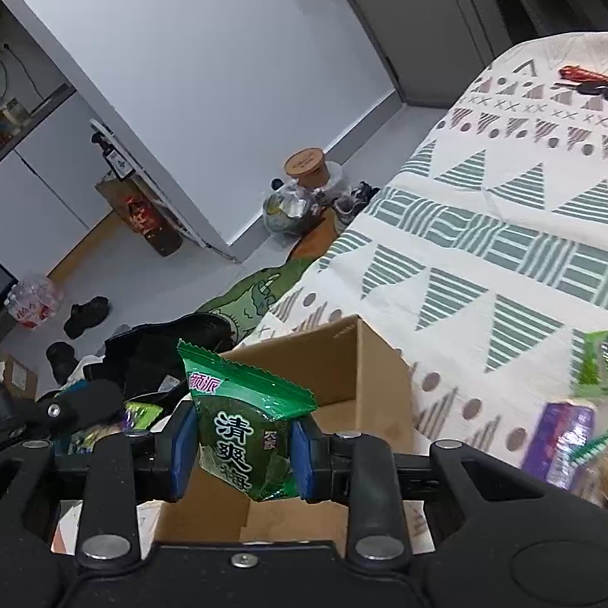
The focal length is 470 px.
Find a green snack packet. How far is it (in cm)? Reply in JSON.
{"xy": [247, 439], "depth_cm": 12.6}
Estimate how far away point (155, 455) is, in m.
0.098
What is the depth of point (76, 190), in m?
2.409
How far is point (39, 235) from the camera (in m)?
2.398
